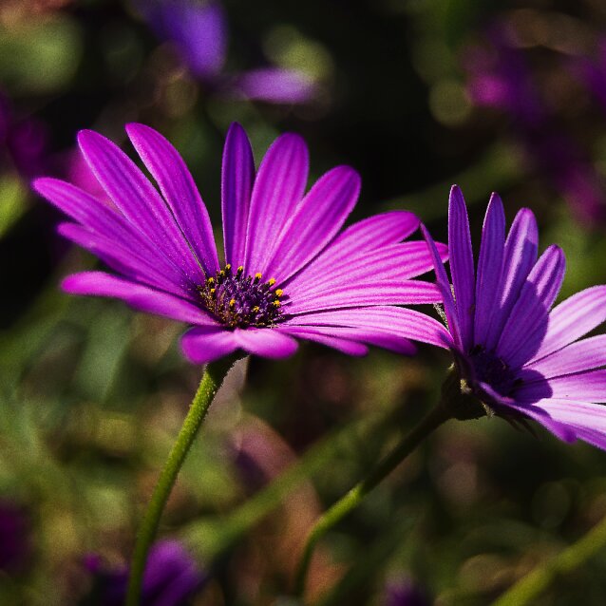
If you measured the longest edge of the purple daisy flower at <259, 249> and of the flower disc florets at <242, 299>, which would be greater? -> The purple daisy flower.
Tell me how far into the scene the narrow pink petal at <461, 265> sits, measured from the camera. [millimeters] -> 220 millimetres.
